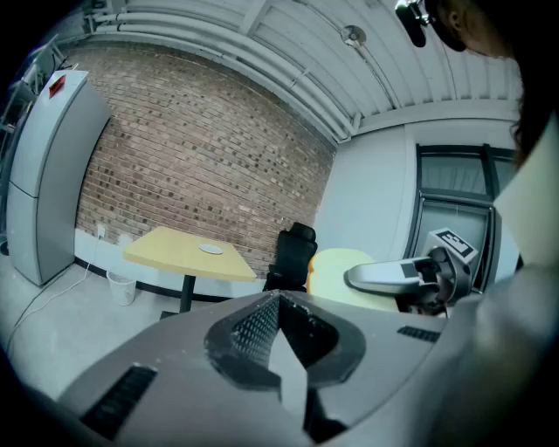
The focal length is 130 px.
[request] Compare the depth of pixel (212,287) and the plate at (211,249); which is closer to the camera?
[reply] The plate at (211,249), it seems.
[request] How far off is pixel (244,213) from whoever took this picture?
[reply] About 4.6 ft.
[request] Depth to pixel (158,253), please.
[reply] That's 1.6 ft.
